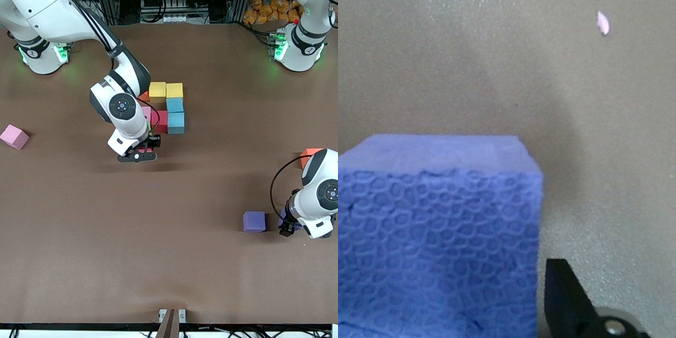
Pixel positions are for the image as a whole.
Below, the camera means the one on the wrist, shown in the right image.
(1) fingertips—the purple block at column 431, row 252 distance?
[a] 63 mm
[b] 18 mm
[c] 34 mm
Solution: a
